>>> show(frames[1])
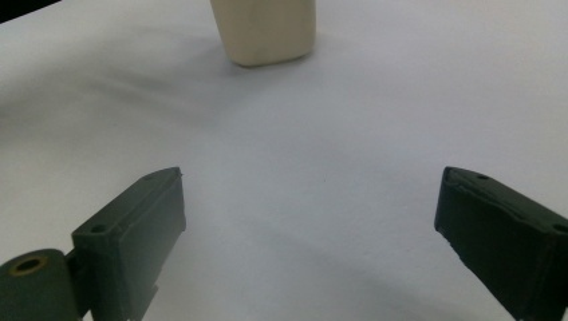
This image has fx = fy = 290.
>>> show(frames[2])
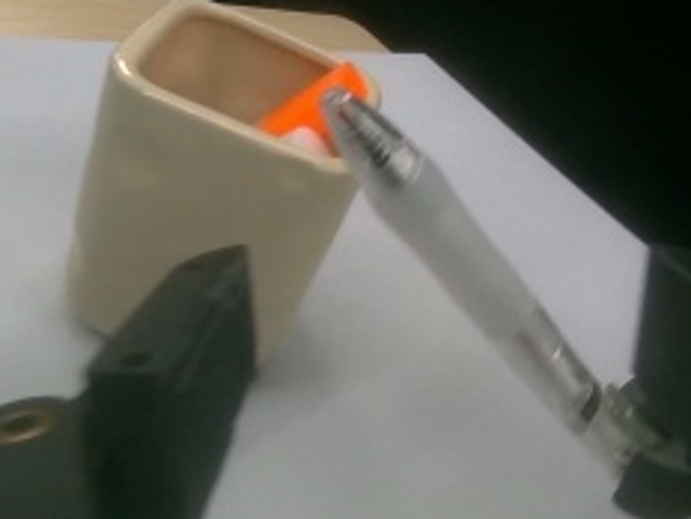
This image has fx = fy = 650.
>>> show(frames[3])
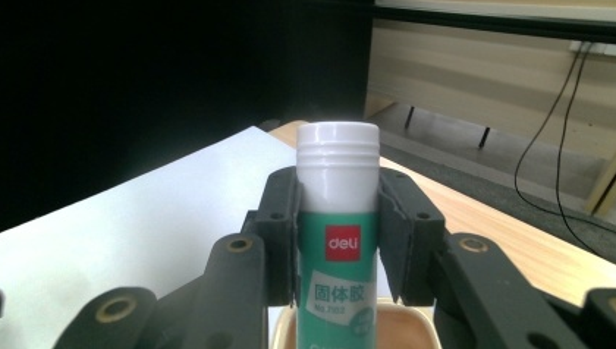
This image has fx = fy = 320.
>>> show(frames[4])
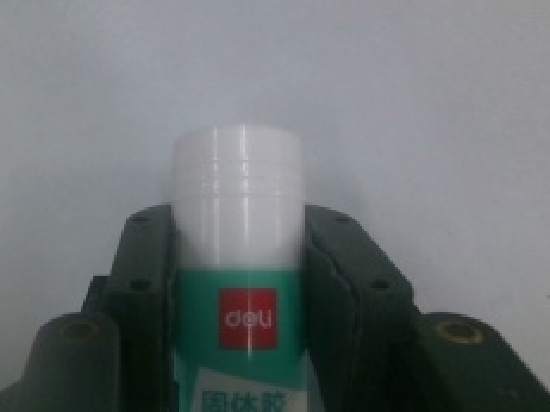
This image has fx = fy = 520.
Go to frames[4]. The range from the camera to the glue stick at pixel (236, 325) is 0.077m.
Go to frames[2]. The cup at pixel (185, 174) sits 0.190m from the camera.
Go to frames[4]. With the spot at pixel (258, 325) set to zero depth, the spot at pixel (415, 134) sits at 0.052m.
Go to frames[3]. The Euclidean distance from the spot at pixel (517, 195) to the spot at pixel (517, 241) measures 1.174m.
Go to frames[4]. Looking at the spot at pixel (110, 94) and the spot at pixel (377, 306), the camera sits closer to the spot at pixel (377, 306).
